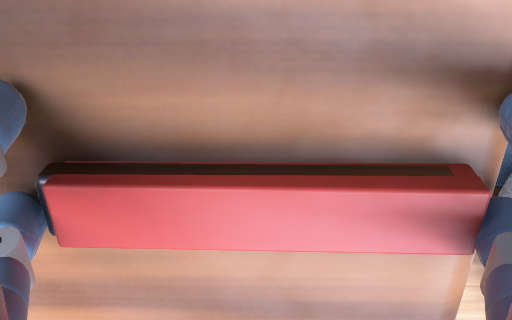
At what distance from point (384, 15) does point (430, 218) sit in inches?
2.33

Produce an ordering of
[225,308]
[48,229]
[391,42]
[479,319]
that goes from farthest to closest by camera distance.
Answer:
[479,319] > [225,308] > [48,229] > [391,42]

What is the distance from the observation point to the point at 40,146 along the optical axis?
143 millimetres

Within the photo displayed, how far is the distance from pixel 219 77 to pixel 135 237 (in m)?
0.056

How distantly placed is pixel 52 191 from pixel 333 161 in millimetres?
85

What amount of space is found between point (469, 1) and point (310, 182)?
2.52 inches

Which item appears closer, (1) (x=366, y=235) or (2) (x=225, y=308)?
(1) (x=366, y=235)

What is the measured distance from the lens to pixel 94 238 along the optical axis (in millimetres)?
140

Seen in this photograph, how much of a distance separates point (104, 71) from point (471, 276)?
1240mm

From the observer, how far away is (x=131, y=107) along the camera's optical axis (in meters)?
0.136

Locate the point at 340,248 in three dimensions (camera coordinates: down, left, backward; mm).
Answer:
(27, -26, -139)

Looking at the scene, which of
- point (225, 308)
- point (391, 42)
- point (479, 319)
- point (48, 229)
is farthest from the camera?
point (479, 319)

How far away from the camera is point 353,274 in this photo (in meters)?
0.166

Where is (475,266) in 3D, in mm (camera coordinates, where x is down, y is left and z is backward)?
(271, -559, -1149)

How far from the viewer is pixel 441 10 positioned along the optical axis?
12.0 cm

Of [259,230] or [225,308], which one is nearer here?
[259,230]

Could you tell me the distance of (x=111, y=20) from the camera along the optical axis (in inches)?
4.86

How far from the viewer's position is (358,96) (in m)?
0.132

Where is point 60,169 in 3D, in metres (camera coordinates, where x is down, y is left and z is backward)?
(0.003, 0.060, -0.139)

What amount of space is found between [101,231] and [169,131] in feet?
0.122

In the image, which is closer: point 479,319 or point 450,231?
point 450,231

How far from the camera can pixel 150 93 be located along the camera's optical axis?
0.134 m

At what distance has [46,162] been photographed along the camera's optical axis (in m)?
0.146
